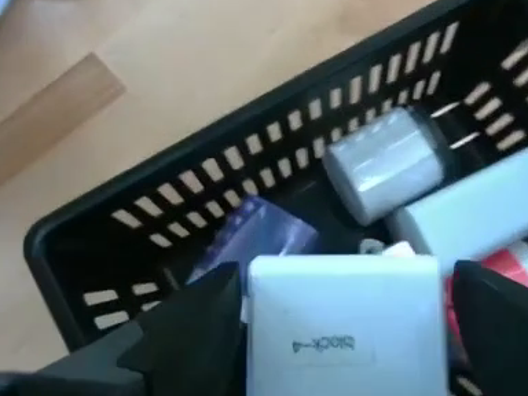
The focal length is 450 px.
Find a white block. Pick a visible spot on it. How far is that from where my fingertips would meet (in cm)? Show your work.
Where the fingertips would meet: at (350, 278), depth ≈ 11.0 cm
White block: at (347, 334), depth ≈ 8.9 cm
Ahead = object depth − fingertip depth = 8.9 − 11.0 = -2.1 cm
Right of the fingertips ≈ -0.3 cm
Down from the fingertips ≈ 0.8 cm
Distance = √(ahead² + right² + down²) = √((-2.1)² + (-0.3)² + 0.8²) = 2.3 cm
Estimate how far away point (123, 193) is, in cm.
11.1
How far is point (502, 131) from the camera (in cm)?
15.6
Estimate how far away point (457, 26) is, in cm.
13.0
